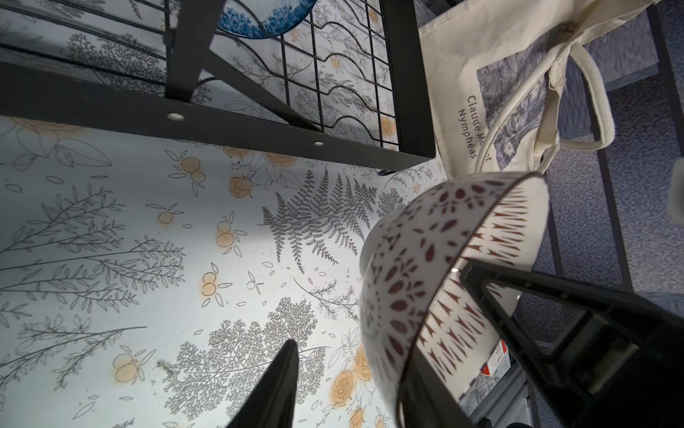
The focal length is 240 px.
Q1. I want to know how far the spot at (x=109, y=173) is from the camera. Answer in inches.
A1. 6.2 in

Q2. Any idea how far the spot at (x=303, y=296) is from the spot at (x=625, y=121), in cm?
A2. 62.3 cm

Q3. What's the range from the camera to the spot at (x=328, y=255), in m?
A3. 0.257 m

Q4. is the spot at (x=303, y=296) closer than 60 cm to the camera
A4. yes

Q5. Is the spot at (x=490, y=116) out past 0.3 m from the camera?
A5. yes

